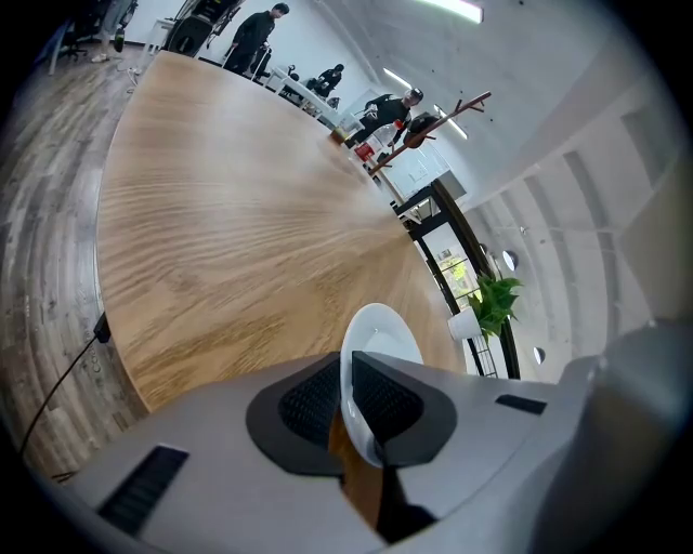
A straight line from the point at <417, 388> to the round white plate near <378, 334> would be 0.10 m long.
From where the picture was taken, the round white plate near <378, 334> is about 0.16 m away.
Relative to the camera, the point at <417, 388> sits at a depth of 0.06 m.
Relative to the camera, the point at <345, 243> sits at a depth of 0.20 m.
